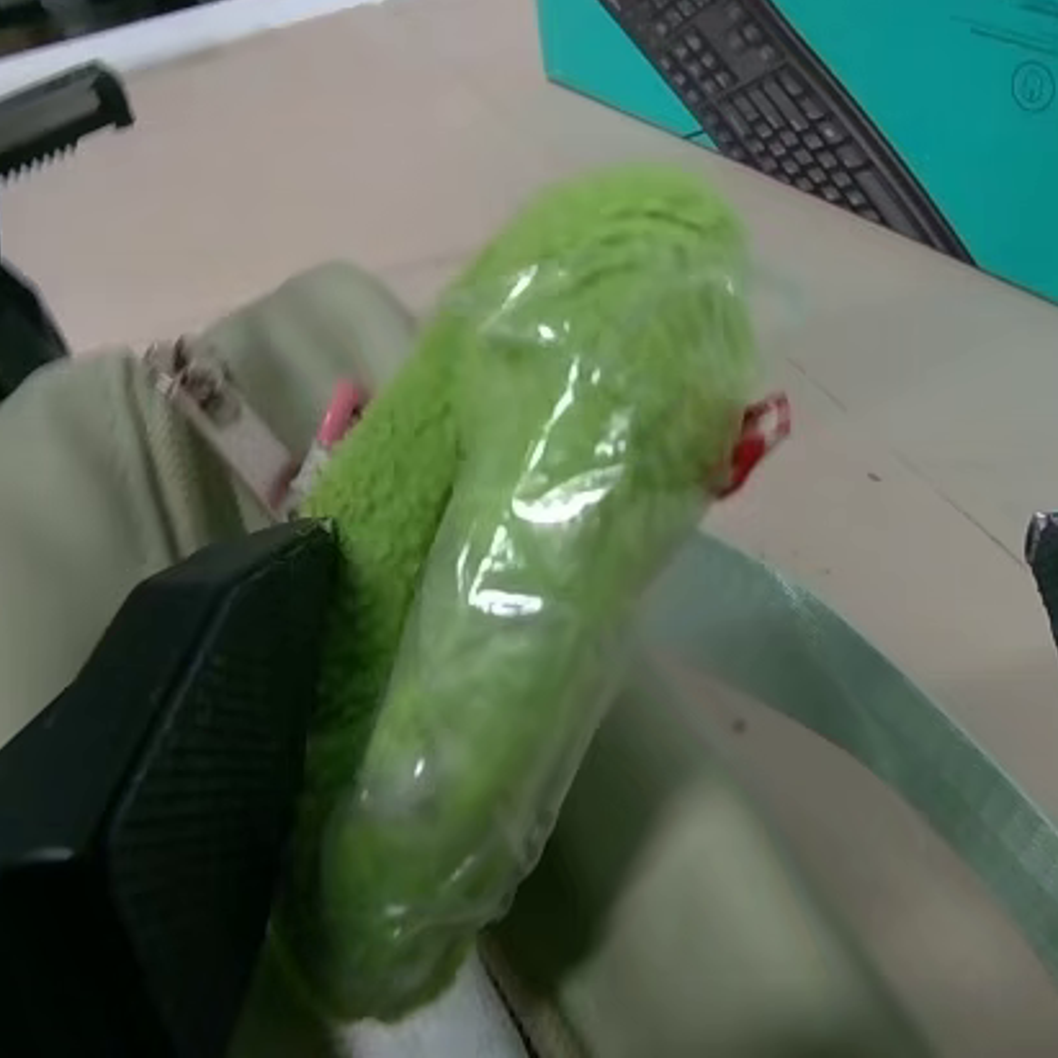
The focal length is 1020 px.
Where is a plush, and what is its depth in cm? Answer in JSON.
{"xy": [552, 547], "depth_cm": 8.2}
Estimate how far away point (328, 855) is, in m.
0.081
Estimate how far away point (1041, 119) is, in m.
0.325
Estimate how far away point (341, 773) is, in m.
0.085
